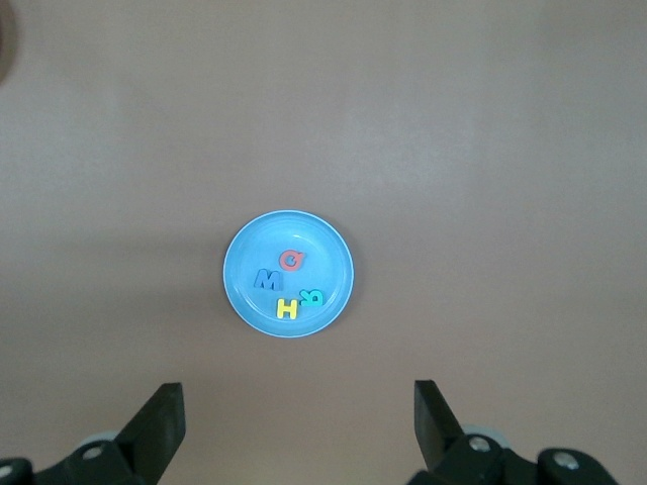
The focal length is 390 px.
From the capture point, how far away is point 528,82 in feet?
1.89

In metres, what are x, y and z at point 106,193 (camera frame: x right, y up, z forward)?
(-0.339, 0.078, 0.599)

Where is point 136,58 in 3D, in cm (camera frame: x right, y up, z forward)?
(-28.0, 27.5, 57.3)

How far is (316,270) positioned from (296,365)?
16.3 cm

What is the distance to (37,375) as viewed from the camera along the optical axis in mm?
638

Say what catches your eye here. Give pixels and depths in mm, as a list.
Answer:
- blue plate [329,253]: 604 mm

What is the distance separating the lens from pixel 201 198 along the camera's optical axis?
601 millimetres

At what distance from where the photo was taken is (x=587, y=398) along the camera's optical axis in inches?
25.35

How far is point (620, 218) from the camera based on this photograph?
0.60m

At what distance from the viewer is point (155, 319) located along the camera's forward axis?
0.62 meters

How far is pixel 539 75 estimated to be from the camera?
0.58 meters

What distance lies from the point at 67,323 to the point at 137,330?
0.379 ft

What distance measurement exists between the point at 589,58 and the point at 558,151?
13.9 centimetres

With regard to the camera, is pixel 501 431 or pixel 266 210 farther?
pixel 501 431

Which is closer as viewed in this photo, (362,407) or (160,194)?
(160,194)

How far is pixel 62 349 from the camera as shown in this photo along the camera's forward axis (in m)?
0.63

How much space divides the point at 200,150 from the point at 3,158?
0.994 feet
